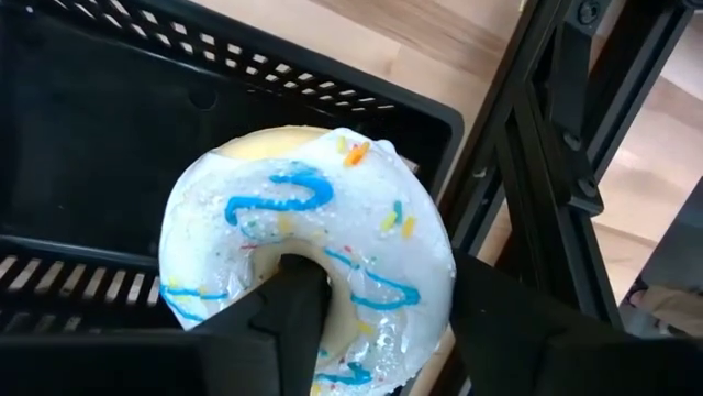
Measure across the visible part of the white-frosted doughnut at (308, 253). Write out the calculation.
Actual size ≈ 7.3 cm
Edges: (159, 261), (454, 261)
Size in pixels = 454 − 159 = 295 px
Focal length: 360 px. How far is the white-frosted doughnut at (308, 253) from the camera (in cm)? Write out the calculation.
Depth = focal length × actual size ÷ size in pixels = 360 × 7.3 ÷ 295 = 8.9 cm
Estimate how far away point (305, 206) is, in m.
0.08
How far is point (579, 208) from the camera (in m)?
0.13
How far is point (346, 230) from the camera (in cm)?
8.0
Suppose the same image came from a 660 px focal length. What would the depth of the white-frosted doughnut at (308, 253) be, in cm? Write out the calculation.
Depth = focal length × actual size ÷ size in pixels = 660 × 7.3 ÷ 295 = 16.3 cm
